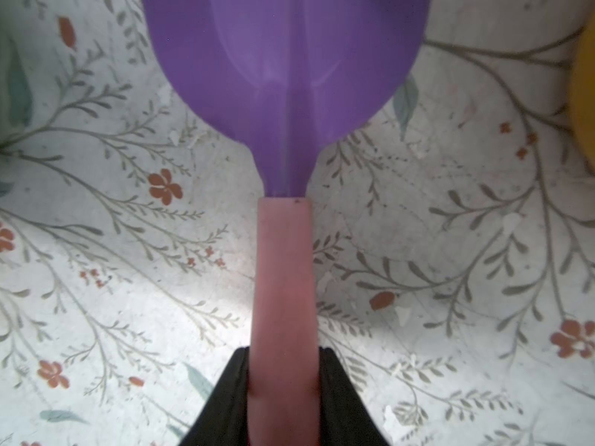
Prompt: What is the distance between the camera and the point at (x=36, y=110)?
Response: 97 millimeters

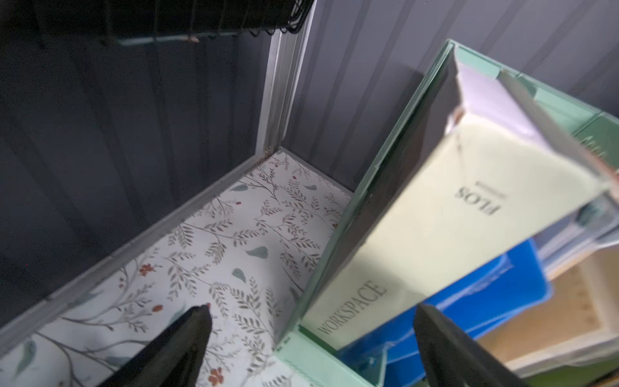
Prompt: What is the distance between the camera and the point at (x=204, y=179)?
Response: 347 millimeters

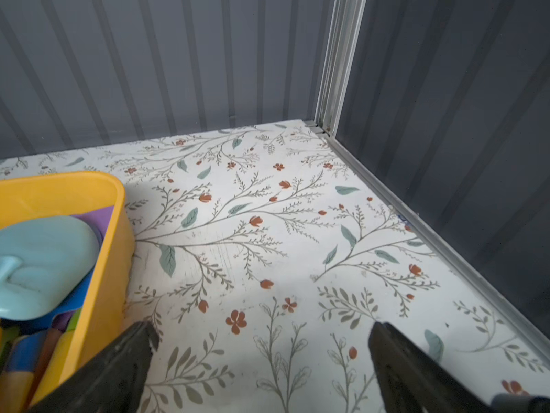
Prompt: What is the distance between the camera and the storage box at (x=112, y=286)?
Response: 162 millimeters

